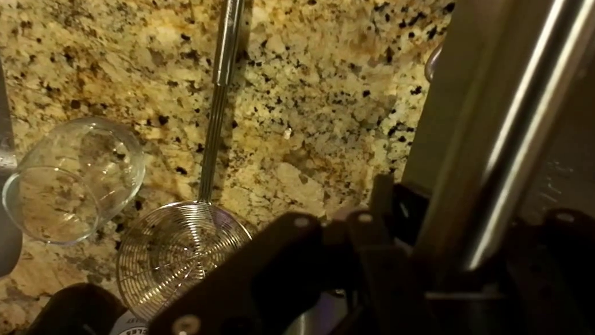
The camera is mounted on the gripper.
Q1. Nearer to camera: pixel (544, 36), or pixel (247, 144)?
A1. Pixel (544, 36) is closest.

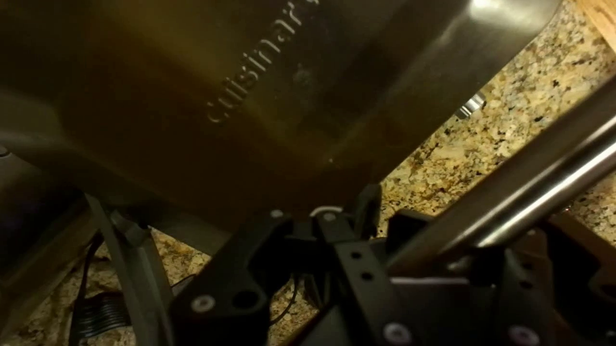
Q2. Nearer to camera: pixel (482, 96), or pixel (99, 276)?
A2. Pixel (482, 96) is closest.

